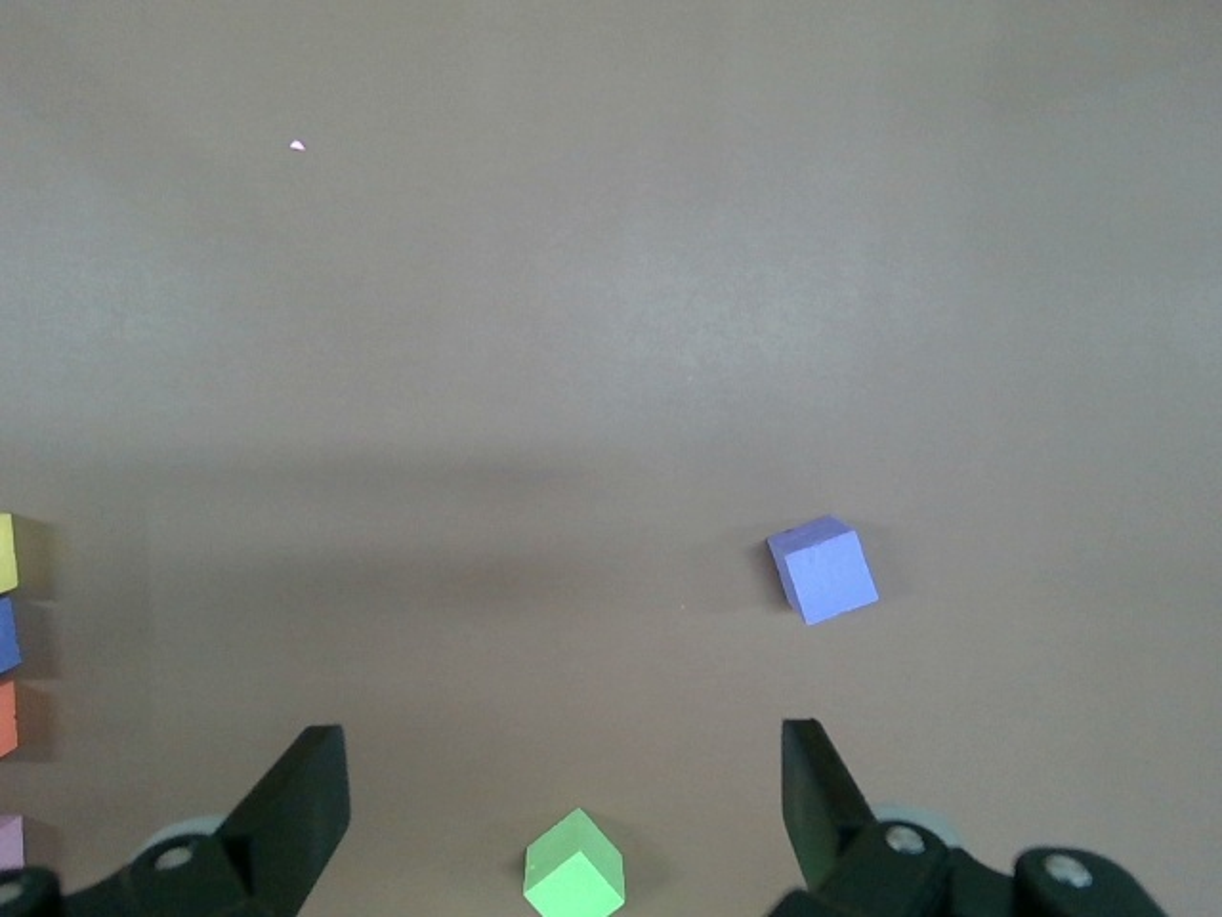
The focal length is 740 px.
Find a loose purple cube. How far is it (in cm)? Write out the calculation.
Pixel: (823, 570)
Opposite edges: (807, 524), (839, 614)
Apparent span = √((839 − 807)² + (614 − 524)²) = 96 px
Physical span ≈ 7.5 cm
Depth = focal length × physical span ÷ apparent span = 740 × 7.5 ÷ 96 = 57.8 cm
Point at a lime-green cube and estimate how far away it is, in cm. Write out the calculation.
Pixel: (575, 866)
Opposite edges: (524, 862), (623, 862)
Apparent span = 623 − 524 = 99 px
Physical span ≈ 8.5 cm
Depth = focal length × physical span ÷ apparent span = 740 × 8.5 ÷ 99 = 63.5 cm
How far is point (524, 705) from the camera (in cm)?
63.1
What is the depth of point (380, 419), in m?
0.60
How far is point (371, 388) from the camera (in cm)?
59.6
